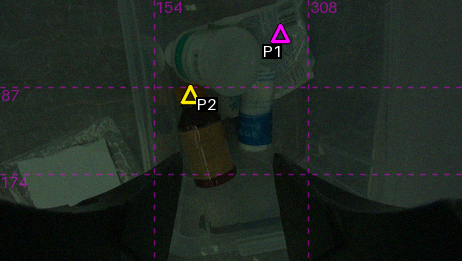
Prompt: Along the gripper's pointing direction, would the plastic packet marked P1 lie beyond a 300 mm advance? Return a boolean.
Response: False

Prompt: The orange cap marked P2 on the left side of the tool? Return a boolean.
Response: True

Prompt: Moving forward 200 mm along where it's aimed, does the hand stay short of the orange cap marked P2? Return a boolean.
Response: False

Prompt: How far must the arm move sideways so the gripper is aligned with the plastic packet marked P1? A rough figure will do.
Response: Right 52 mm.

